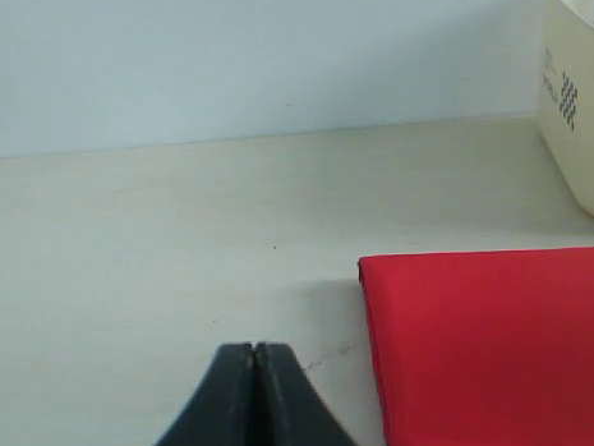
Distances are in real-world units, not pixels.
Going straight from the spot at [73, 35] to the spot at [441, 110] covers 39.2 cm.
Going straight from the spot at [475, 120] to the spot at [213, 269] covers 34.4 cm.
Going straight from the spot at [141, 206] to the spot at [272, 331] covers 22.9 cm.
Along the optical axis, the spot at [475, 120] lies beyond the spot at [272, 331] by 25.3 cm.
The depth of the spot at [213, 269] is 49.0 cm.
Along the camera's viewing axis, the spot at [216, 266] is 49.3 cm out.
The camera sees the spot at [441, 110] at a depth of 67.8 cm.
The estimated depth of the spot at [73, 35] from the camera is 63.8 cm.
